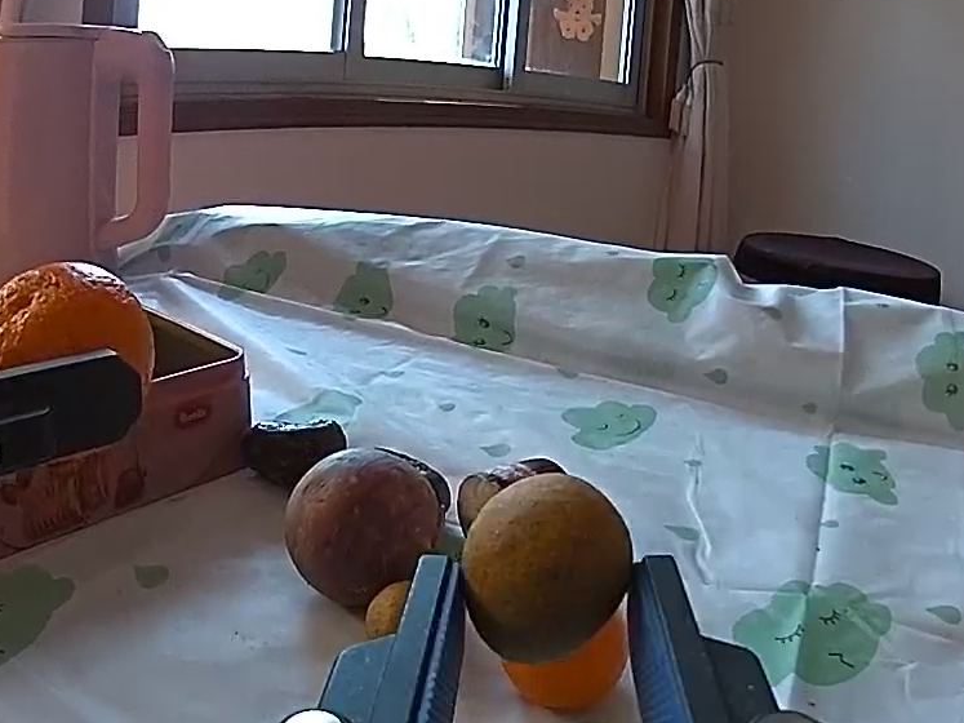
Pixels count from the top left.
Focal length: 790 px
Operator: If a robot asked for the rightmost of the large brown round fruit located at 546,548 and the small orange located at 60,309 picked the large brown round fruit located at 546,548, did it make a mistake?
Robot: no
Operator: Is this statement false or true: the large brown round fruit located at 546,548 is not to the left of the small orange located at 60,309?
Robot: true
